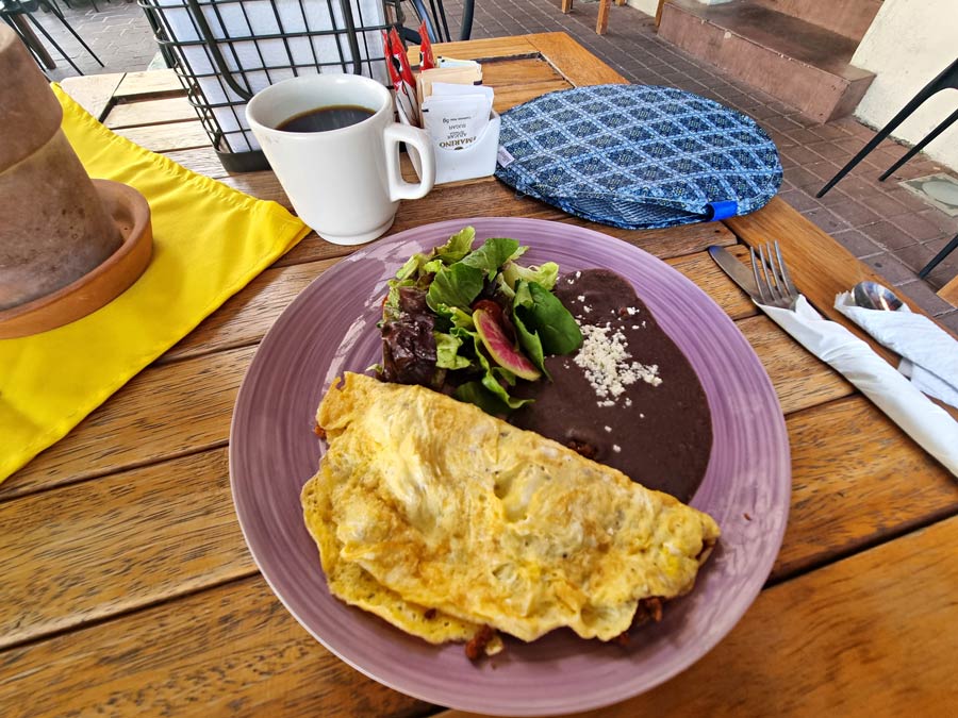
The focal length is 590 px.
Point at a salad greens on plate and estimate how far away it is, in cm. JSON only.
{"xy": [475, 320], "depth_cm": 30.7}
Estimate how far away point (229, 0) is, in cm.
35.8
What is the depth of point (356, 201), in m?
0.360
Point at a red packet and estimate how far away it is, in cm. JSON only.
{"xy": [401, 77], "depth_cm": 39.4}
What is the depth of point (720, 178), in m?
0.431
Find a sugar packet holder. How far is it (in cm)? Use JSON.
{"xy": [464, 155], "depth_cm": 42.3}
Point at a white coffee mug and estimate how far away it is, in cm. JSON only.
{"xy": [340, 157], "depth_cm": 33.3}
